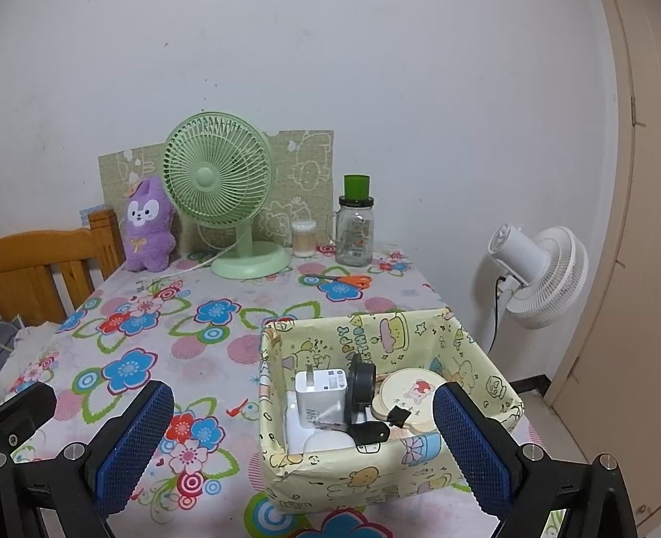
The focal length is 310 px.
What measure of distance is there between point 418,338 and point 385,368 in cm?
4.9

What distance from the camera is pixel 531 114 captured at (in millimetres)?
700

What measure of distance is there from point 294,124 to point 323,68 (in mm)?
154

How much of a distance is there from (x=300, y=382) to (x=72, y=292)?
852 millimetres

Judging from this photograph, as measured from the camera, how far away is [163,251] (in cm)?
63.3

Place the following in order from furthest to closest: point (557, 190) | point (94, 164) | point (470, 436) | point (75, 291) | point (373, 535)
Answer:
point (557, 190) → point (75, 291) → point (94, 164) → point (373, 535) → point (470, 436)

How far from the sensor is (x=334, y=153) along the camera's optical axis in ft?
2.300

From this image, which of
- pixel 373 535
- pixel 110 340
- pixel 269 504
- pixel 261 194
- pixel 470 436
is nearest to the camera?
pixel 470 436

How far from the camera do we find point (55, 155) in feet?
1.857

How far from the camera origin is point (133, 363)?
0.357m

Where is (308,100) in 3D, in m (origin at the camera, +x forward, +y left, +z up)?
(0.644, 0.042, 0.385)

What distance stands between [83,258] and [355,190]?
28.64 inches

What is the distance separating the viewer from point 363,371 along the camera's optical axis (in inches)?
10.98

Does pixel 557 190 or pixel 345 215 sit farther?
pixel 557 190

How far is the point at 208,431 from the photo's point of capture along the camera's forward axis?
272mm

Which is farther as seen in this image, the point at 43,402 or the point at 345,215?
the point at 345,215

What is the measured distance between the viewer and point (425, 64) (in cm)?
63.1

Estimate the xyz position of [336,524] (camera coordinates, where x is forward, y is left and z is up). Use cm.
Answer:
(19.1, -1.0, -20.4)

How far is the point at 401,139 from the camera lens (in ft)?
2.310

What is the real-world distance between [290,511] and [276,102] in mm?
727

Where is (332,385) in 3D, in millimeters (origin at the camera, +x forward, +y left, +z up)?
(266, -3, -102)

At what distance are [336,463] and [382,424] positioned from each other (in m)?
0.112

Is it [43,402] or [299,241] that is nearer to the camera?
[43,402]
